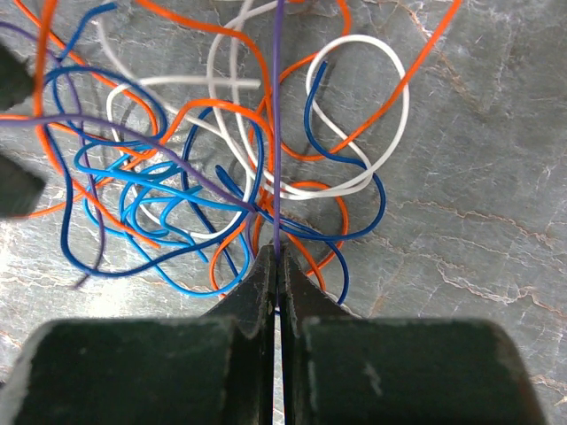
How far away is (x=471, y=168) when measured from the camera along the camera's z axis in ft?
0.44

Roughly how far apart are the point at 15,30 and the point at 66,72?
0.077 ft

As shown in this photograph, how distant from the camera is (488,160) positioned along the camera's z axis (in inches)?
5.25

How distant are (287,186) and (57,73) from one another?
101 millimetres

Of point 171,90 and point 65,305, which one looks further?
point 65,305

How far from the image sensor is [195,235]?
0.501 feet

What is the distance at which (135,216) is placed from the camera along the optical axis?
0.493 ft

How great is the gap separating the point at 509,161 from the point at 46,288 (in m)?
0.22

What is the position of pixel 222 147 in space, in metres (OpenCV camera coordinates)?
(-0.024, -0.027, 0.140)

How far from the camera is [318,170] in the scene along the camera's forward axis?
14.0 centimetres

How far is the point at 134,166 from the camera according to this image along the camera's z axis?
0.470 feet

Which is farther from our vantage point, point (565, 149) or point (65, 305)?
point (65, 305)

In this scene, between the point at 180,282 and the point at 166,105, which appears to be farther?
the point at 180,282

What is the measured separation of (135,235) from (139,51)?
0.08 metres

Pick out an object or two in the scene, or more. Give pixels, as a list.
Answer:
- thin purple wire [275,107]

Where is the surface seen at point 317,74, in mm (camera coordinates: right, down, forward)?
(13, -51, 128)

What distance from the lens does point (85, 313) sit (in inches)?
6.78

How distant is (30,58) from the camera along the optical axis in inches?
5.33
